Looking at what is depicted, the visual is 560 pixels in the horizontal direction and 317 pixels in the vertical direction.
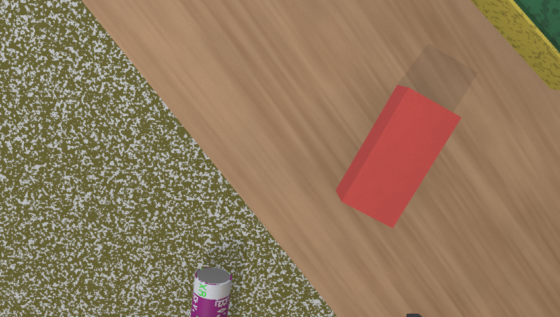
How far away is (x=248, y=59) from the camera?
0.216m

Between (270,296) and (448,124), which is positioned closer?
(448,124)

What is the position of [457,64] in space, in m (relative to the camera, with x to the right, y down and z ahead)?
(0.084, -0.044, 0.220)

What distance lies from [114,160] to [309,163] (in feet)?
0.310

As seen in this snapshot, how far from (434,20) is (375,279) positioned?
131mm

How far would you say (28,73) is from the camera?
215mm

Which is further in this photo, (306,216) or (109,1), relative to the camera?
(306,216)

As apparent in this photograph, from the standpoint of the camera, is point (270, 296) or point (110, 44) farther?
point (270, 296)

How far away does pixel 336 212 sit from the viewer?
234 millimetres

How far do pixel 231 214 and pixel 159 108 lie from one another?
0.062m

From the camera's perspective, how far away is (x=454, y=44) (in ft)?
0.715

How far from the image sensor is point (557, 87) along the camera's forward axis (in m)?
0.214

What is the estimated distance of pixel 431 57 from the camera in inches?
8.61

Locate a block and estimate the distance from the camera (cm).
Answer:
(396, 155), 20.9 cm

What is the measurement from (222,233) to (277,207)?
0.031 metres

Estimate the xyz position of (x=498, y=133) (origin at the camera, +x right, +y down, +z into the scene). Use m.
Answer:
(0.107, -0.012, 0.228)

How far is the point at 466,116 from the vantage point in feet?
0.740

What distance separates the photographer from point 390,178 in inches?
8.33
